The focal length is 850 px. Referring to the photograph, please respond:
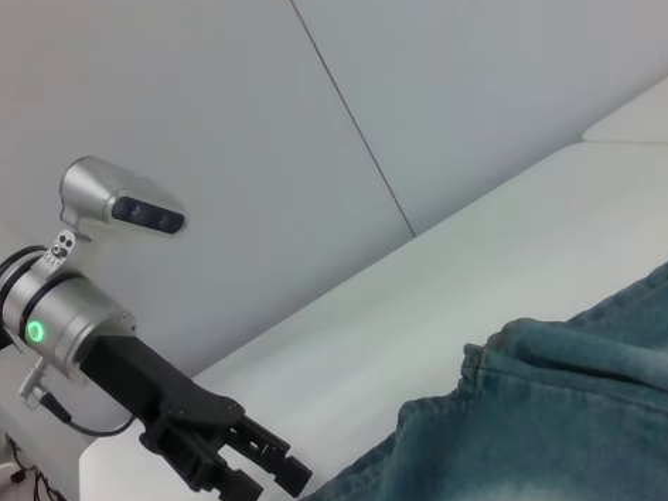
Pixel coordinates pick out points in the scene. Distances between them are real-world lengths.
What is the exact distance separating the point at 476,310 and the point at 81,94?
0.40 meters

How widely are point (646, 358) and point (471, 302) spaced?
9.60 inches

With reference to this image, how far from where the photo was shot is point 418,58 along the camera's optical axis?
33.49 inches

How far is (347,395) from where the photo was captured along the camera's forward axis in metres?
0.64

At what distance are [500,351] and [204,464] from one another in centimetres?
19.0

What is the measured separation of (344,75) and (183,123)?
16.3 cm

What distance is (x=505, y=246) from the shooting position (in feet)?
2.42

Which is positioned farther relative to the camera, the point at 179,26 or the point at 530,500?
the point at 179,26

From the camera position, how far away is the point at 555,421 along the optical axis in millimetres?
457

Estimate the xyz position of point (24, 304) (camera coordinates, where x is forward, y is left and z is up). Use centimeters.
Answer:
(53.9, 19.4, -3.4)

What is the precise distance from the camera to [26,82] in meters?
0.76

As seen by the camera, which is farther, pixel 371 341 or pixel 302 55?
pixel 302 55

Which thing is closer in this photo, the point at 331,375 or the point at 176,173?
the point at 331,375

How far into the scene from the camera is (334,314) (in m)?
0.80

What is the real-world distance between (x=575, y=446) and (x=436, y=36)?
519mm

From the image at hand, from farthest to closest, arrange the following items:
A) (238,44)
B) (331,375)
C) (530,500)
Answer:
(238,44) → (331,375) → (530,500)

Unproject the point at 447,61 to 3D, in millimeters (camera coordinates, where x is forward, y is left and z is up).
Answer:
(860, -114, 189)

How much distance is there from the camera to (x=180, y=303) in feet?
2.77

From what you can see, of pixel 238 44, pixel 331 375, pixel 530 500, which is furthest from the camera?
pixel 238 44

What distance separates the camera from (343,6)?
0.82 metres

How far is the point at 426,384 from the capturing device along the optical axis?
593 millimetres

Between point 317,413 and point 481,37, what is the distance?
436 mm

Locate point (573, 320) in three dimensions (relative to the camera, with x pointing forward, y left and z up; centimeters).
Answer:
(56.0, -15.6, -4.5)
